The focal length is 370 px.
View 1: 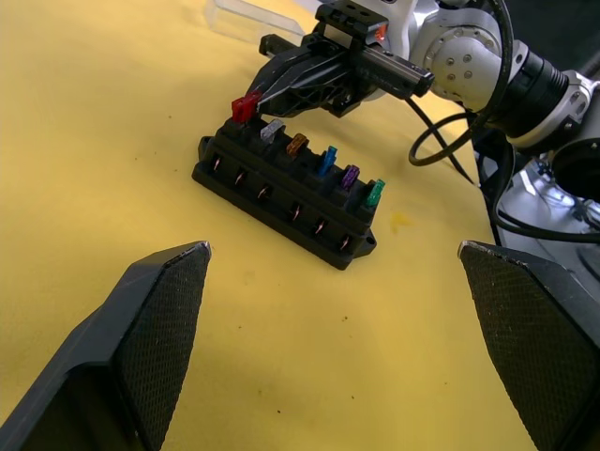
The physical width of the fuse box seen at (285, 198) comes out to 46 mm.
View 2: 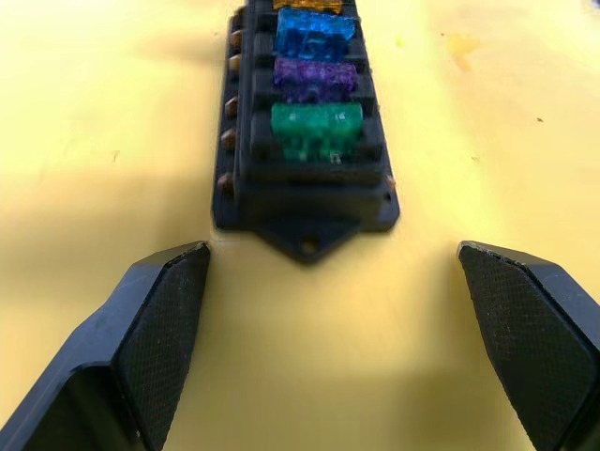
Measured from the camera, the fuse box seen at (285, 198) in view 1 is 187 mm away.
